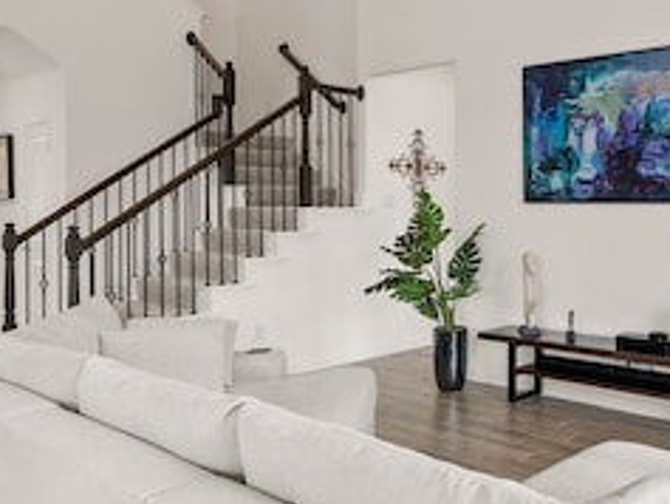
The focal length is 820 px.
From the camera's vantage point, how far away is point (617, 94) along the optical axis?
15.1 feet

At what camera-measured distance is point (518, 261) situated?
5427 millimetres

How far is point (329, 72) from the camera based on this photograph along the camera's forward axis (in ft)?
24.9

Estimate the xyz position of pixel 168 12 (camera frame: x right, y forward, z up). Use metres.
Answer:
(-1.34, 7.55, 2.06)

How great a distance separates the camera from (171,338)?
11.1ft

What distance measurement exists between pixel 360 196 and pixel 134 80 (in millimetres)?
2156

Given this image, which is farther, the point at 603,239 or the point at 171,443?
the point at 603,239

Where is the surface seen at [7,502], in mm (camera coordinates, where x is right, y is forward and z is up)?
(-753, 2323, -602)

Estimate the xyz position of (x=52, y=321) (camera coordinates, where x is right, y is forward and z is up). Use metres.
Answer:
(-1.00, 3.50, -0.25)

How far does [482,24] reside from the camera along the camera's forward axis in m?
5.48

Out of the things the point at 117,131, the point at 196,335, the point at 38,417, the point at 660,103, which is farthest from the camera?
the point at 117,131

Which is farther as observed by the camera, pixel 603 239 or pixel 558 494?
pixel 603 239

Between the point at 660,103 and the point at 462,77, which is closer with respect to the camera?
the point at 660,103

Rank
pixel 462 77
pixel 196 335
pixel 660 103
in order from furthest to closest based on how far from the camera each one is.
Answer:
pixel 462 77, pixel 660 103, pixel 196 335

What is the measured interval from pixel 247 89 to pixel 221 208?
226 cm

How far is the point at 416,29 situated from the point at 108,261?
2835 millimetres

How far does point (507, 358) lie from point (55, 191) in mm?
4038

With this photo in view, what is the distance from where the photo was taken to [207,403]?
6.47ft

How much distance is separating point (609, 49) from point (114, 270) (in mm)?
4405

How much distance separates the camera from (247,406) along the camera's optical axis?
6.20 ft

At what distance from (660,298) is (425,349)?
262 cm

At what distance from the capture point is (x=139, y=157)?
24.7ft

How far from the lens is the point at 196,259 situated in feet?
21.8
